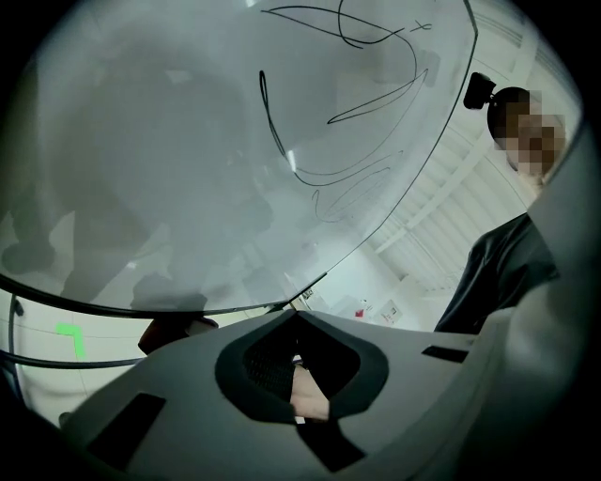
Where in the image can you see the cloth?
(174, 332)

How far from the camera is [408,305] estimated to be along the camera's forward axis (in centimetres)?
248.5

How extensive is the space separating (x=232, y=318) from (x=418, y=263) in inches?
130.84

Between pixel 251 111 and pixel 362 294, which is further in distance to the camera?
pixel 362 294

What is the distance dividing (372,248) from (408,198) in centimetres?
173.9

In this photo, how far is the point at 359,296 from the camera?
114.43 inches

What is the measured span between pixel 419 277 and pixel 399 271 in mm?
522

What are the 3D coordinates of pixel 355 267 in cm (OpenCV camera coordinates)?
(136.1, 71.4, 315.9)

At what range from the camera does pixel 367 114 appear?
122 mm

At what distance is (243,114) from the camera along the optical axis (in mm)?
70

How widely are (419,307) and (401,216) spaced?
220.9 centimetres

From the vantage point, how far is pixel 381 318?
98.51 inches

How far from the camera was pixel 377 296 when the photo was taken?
2826mm

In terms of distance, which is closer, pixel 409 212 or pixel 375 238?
pixel 409 212

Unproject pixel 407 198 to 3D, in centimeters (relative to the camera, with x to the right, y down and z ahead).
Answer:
(166.0, -58.2, 179.9)

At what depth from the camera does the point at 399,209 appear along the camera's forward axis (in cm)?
205.1

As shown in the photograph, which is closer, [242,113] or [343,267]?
[242,113]

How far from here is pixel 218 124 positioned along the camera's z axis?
64 mm
